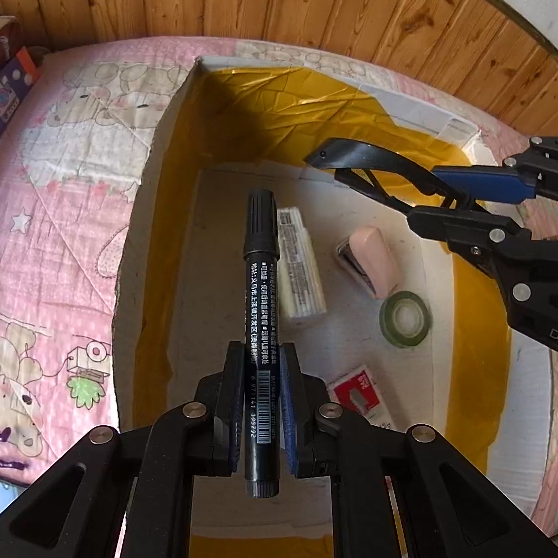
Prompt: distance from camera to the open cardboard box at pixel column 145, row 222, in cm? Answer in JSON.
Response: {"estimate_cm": 12.9}

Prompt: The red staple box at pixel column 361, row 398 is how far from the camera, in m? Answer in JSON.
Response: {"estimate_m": 0.199}

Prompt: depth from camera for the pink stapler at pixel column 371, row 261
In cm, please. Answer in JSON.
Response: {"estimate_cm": 21.7}

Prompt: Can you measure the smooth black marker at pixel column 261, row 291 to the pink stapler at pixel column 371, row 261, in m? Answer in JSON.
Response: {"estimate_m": 0.127}

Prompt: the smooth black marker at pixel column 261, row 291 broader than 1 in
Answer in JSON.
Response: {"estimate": false}

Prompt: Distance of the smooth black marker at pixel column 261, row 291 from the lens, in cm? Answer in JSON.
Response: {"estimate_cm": 12.3}

